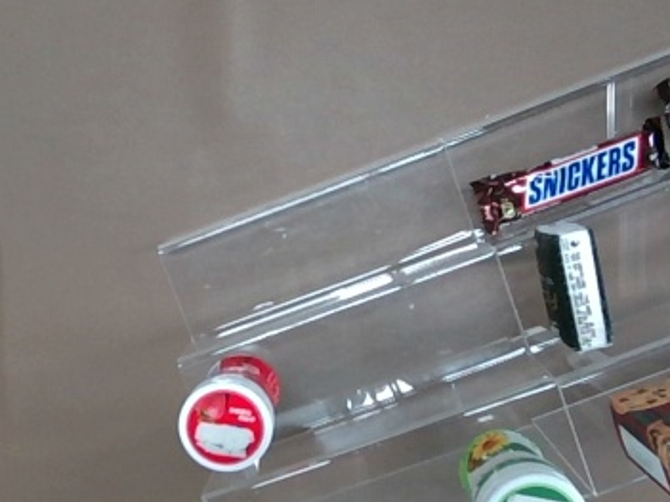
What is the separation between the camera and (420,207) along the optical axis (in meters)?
0.57

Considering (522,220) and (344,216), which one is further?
(344,216)

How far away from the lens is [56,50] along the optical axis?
1.879 ft

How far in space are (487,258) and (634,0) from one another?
0.696ft

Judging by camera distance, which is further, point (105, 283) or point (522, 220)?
point (105, 283)

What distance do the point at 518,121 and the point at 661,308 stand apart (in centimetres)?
17.8

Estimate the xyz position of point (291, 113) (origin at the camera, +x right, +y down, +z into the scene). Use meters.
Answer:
(-0.033, -0.103, 0.572)

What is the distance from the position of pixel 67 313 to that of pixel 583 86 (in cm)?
42.6

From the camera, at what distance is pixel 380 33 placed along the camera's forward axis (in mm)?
567

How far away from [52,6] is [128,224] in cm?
17.0

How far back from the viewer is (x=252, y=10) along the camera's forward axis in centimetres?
56.8

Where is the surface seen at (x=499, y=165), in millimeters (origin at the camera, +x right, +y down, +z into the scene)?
(122, -64, 570)

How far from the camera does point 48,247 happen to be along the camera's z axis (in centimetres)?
58.3

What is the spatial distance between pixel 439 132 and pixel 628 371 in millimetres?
224

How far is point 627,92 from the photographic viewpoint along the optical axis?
566 mm

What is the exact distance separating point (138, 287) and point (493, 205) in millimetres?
277

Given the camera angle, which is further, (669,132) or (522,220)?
(669,132)

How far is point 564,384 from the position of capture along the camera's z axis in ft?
1.56

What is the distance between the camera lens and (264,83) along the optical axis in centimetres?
57.1

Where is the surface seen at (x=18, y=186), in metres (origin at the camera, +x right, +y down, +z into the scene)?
(-0.243, -0.050, 0.580)

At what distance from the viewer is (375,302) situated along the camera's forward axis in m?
0.58
